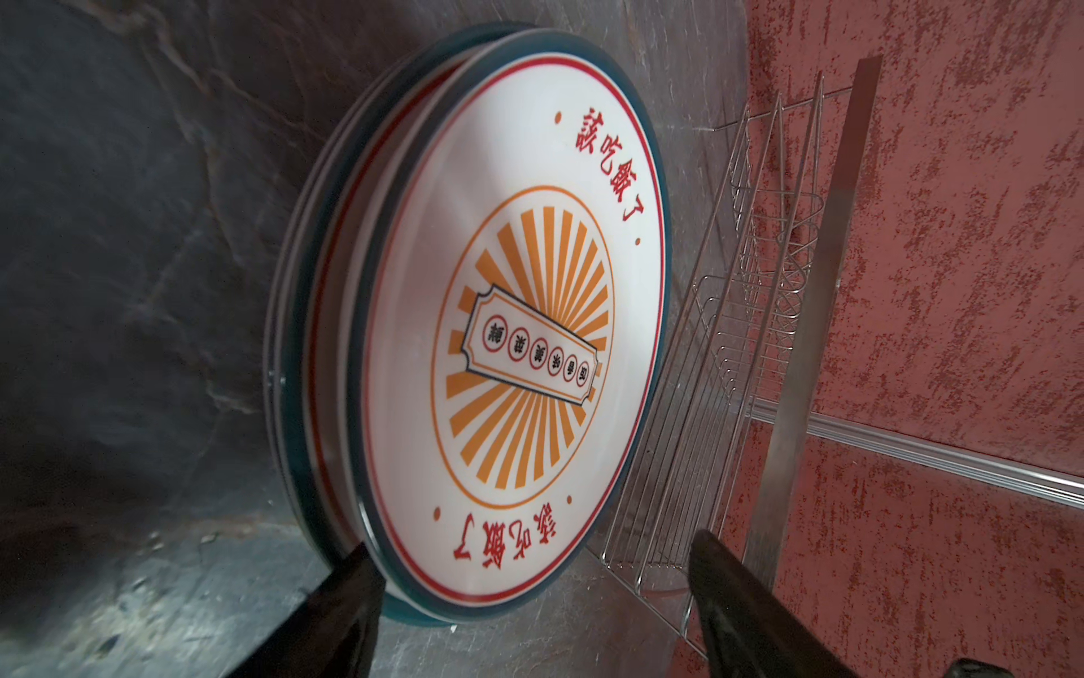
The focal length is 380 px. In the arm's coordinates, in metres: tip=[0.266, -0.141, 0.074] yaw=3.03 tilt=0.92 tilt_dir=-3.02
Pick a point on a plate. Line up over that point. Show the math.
Plate: pixel (506, 312)
Going straight down, the gripper lands at: (448, 502)
Offset right in the image: about 0.032 m
Offset up in the image: about 0.047 m
Image right, in the arm's axes = (cos(yaw), sin(yaw)) = (cos(3.03), sin(3.03)) = (-0.994, 0.111)
Image up, in the arm's axes = (-sin(yaw), cos(yaw)) = (-0.111, -0.994)
Move = offset right * image right + offset up * image up = 0.032 * (-0.994, 0.111) + 0.047 * (-0.111, -0.994) = (-0.037, -0.043) m
Target = tip + move = (0.266, -0.141) + (-0.037, -0.043) = (0.229, -0.184) m
Distance to move = sqrt((-0.037)^2 + (-0.043)^2) = 0.057 m
Lined up before the move (within 0.02 m)? 0.057 >= 0.02, so no
